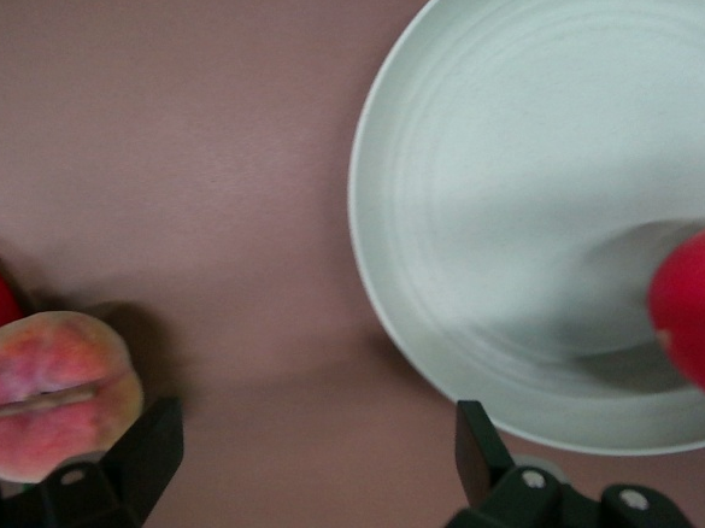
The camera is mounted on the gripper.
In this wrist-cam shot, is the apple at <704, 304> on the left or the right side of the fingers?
I'd say right.
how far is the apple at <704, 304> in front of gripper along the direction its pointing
Approx. 0.9 cm.
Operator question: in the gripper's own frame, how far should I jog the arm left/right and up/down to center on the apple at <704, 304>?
Move 14.0 cm right and 3.5 cm up.
